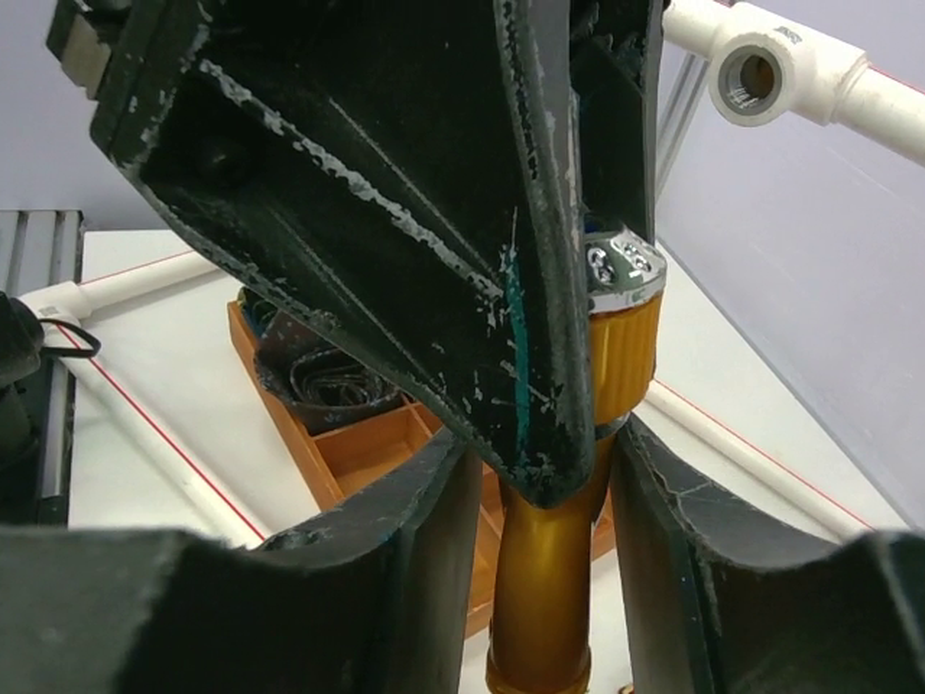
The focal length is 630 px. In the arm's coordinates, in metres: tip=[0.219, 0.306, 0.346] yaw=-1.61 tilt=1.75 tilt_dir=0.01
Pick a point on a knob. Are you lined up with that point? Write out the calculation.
Knob: at (623, 272)
Spot straight below the gripper: below the picture
Offset right in the picture ≈ -0.001 m
Offset up in the picture ≈ -0.019 m, ignoring height (the point only appears above the landing spot because of the viewpoint)
Picture right, in the arm's axes = (cos(yaw), sin(yaw)) = (cos(-1.61), sin(-1.61)) = (-0.039, -0.999)
Picture up, in the arm's axes = (-sin(yaw), cos(yaw)) = (0.999, -0.039)
Move = offset right × picture right + offset up × picture up = -0.001 × (-0.039, -0.999) + (-0.019) × (0.999, -0.039) = (-0.019, 0.002) m
Goal = tip + move = (0.219, 0.306) + (-0.019, 0.002) = (0.200, 0.308) m
Distance to move = √((-0.019)² + 0.002²) = 0.019 m
Lined up (within 0.02 m)? 0.019 < 0.02, so yes
